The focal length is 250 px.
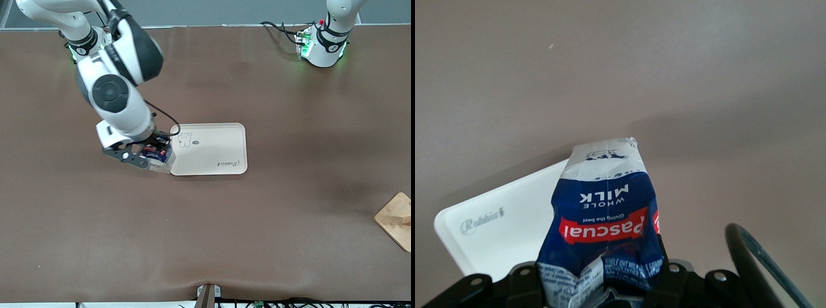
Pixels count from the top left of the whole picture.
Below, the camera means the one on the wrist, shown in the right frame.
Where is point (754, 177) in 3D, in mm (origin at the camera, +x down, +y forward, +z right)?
(39, 429, 230)

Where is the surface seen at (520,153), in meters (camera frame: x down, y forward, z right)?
(-0.002, 0.403, -0.165)

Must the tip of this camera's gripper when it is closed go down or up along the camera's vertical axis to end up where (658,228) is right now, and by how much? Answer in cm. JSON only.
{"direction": "up", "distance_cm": 1.8}

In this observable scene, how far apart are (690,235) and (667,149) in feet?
0.55

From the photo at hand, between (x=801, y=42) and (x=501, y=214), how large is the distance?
0.56 metres

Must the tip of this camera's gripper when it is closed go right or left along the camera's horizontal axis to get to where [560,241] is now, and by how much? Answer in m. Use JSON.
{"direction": "left", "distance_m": 0.022}

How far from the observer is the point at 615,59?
37.6cm

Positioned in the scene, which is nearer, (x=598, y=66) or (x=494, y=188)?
(x=598, y=66)

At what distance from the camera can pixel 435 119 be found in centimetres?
38.5

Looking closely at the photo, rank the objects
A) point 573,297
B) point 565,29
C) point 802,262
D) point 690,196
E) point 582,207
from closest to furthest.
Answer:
1. point 573,297
2. point 582,207
3. point 565,29
4. point 690,196
5. point 802,262

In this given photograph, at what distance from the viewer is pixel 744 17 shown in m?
0.37

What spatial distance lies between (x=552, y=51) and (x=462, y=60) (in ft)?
0.44

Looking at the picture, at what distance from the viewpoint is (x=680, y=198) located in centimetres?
43.2

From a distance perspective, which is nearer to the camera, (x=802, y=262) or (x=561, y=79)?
(x=561, y=79)

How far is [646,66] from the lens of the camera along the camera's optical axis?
1.249 feet

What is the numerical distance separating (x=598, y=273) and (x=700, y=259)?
1.344 ft

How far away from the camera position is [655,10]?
36.3 centimetres

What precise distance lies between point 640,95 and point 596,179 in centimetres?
23.6

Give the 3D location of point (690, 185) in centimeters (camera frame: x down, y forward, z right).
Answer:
(5.3, 42.8, 11.7)

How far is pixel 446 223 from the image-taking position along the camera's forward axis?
42.0 centimetres

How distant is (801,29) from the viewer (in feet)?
1.24

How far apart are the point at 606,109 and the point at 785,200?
0.36 meters

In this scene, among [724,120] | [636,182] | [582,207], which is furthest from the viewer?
[724,120]

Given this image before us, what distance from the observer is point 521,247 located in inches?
17.19

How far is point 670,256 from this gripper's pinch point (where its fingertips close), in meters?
0.34

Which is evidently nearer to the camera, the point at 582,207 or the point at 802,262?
the point at 582,207

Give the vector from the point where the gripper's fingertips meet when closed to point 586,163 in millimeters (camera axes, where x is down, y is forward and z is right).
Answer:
(-53, 51, -20)
